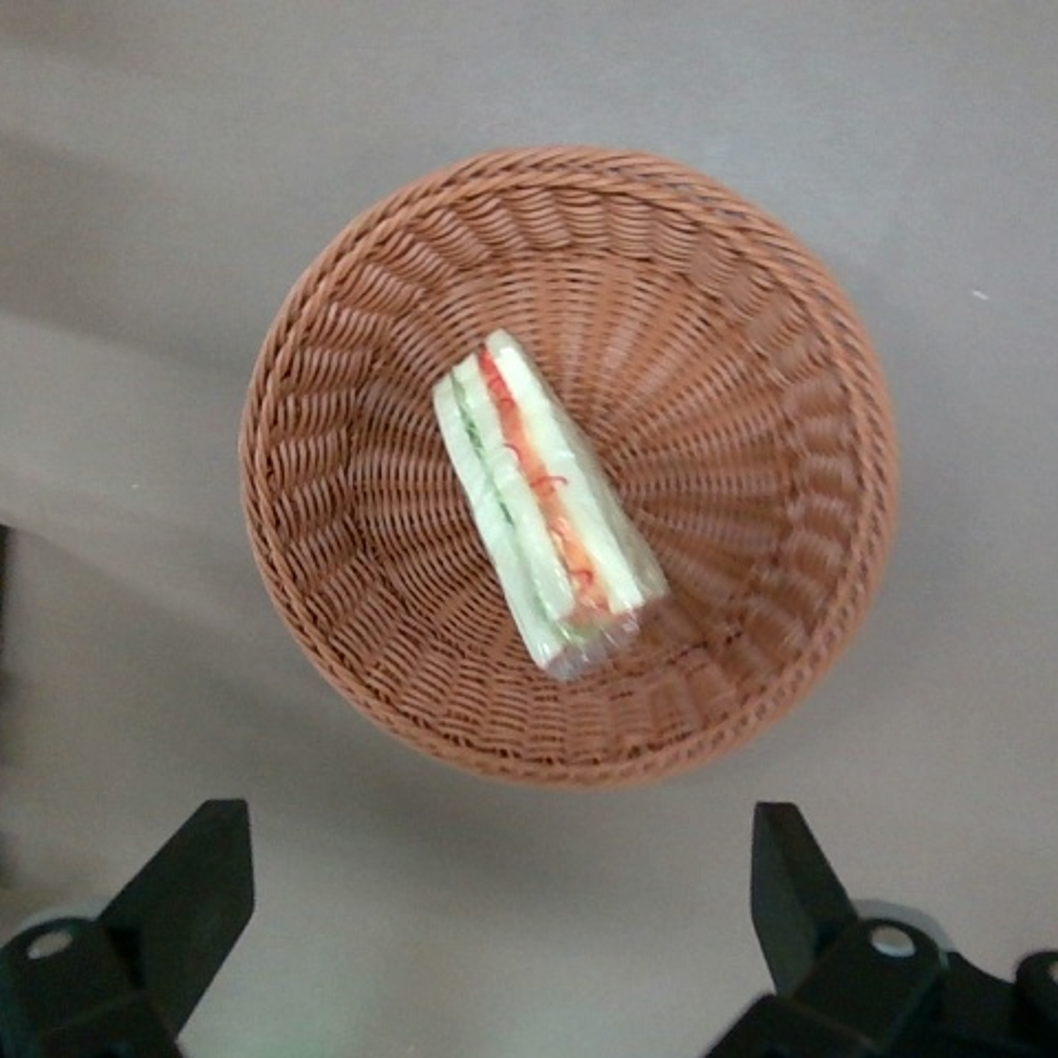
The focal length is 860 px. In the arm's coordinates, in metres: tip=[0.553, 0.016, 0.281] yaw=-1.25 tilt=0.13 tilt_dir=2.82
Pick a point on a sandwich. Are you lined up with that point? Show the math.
Sandwich: at (545, 510)
Spot straight below the gripper: (573, 557)
Gap right in the picture ≈ -0.012 m
Gap up in the picture ≈ 0.015 m
Picture right, in the arm's axes = (cos(yaw), sin(yaw)) = (cos(-1.25), sin(-1.25)) = (0.315, -0.949)
Picture up, in the arm's axes = (-sin(yaw), cos(yaw)) = (0.949, 0.315)
Move = gap right * picture right + gap up * picture up = -0.012 * (0.315, -0.949) + 0.015 * (0.949, 0.315) = (0.010, 0.016) m
Target = tip + move = (0.553, 0.016) + (0.010, 0.016) = (0.563, 0.032) m
Distance to move = sqrt(0.010^2 + 0.016^2) = 0.019 m
Lined up (within 0.02 m)? 0.019 < 0.02, so yes
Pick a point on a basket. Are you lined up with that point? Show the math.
Basket: at (785, 444)
Spot straight below the gripper: (573, 557)
Gap right in the picture ≈ 0.095 m
Gap up in the picture ≈ 0.027 m
Picture right, in the arm's axes = (cos(yaw), sin(yaw)) = (cos(-1.25), sin(-1.25)) = (0.315, -0.949)
Picture up, in the arm's axes = (-sin(yaw), cos(yaw)) = (0.949, 0.315)
Move = gap right * picture right + gap up * picture up = 0.095 * (0.315, -0.949) + 0.027 * (0.949, 0.315) = (0.056, -0.082) m
Target = tip + move = (0.553, 0.016) + (0.056, -0.082) = (0.609, -0.066) m
Distance to move = sqrt(0.056^2 + (-0.082)^2) = 0.099 m
Lined up (within 0.02 m)? 0.099 >= 0.02, so no
